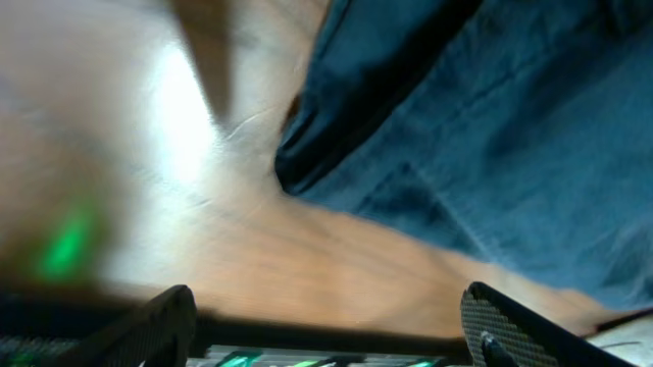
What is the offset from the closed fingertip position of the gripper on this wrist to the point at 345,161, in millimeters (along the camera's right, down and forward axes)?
(7, -42, 24)

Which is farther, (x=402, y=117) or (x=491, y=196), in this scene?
(x=491, y=196)

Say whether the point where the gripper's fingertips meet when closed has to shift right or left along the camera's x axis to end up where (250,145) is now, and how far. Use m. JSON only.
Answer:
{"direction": "left", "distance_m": 0.024}

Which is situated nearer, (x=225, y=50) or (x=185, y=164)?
(x=225, y=50)

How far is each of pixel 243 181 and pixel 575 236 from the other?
0.200 m

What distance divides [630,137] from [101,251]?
0.227m

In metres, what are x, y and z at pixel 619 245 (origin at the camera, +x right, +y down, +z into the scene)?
(0.194, 0.041, 0.219)

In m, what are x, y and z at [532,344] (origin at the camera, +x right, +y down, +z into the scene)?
(0.039, 0.031, 0.064)

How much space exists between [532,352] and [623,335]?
0.540m

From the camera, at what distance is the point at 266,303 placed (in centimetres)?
22.1

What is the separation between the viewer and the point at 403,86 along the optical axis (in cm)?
9.7

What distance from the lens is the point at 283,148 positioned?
110 mm

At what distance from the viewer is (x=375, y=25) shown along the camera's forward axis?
0.082 meters

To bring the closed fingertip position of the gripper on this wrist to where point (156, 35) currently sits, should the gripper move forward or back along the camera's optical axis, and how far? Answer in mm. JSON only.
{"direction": "back", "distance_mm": 20}

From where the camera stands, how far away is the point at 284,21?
0.077 m

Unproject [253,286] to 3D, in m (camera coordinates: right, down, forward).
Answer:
(-0.045, 0.062, 0.199)

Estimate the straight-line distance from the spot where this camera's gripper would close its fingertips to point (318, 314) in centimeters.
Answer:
17.4

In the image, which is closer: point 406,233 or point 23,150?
point 23,150

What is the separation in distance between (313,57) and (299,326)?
0.242 meters

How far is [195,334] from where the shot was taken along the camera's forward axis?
233 millimetres

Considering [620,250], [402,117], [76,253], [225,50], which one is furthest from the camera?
[620,250]

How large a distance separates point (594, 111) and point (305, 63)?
10.5 centimetres

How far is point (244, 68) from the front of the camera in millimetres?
85

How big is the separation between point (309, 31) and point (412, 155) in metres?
0.061

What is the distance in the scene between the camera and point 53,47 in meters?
0.075

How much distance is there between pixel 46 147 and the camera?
0.317 feet

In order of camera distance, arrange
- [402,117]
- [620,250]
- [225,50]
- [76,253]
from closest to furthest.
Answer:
[225,50] < [402,117] < [76,253] < [620,250]
